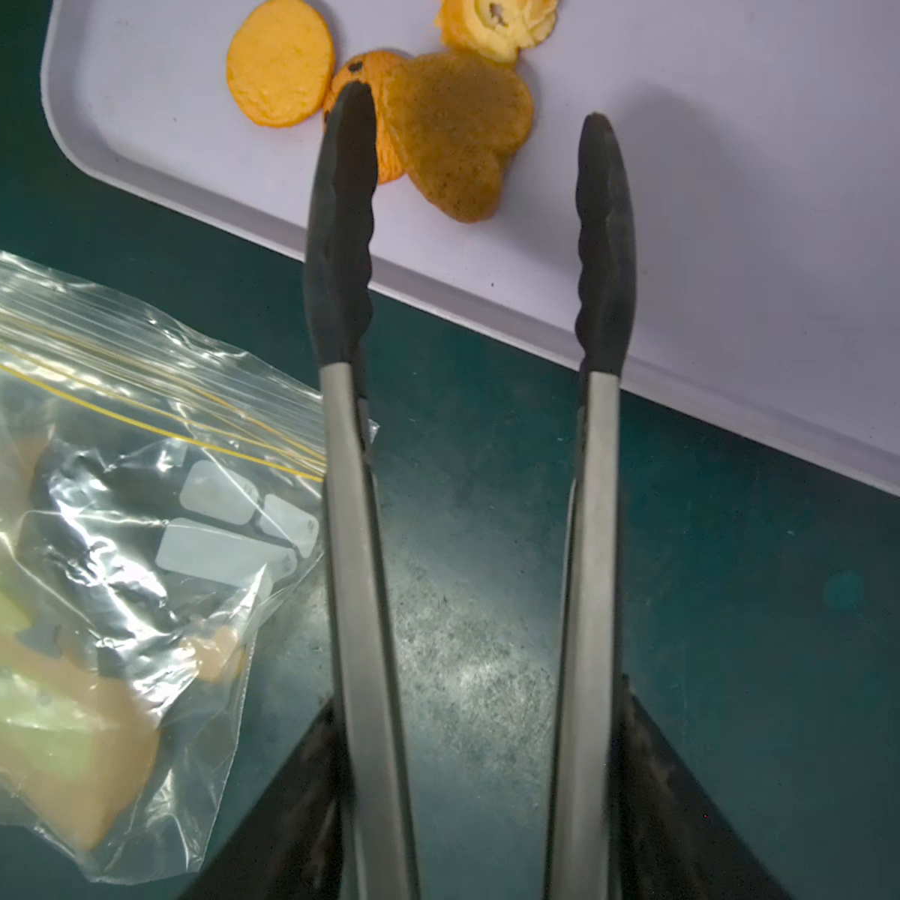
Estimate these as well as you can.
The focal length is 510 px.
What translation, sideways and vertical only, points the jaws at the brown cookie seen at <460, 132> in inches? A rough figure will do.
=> left: 0 inches / up: 4 inches
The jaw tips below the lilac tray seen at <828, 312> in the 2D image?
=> yes
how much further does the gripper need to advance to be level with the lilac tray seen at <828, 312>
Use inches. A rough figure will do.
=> around 4 inches
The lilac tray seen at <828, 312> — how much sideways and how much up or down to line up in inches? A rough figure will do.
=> right: 5 inches / up: 2 inches
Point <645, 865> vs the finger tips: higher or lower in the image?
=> lower
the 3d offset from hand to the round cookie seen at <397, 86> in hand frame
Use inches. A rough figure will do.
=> left: 1 inch / up: 4 inches / forward: 6 inches
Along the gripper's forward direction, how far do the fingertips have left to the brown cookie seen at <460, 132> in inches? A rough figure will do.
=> around 6 inches
